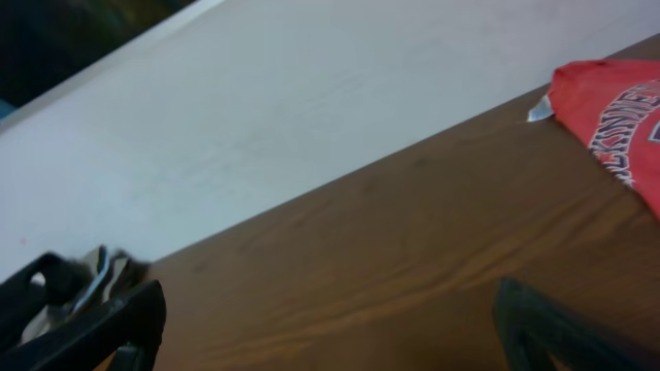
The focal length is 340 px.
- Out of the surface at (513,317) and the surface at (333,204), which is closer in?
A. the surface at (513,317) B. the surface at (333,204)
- A
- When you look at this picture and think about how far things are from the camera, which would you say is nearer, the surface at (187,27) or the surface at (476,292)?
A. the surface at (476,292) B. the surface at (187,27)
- A
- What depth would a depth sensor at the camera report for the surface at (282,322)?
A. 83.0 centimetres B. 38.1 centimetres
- B
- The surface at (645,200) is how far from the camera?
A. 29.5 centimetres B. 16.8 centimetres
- A
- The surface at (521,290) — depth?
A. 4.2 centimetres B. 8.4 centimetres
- B
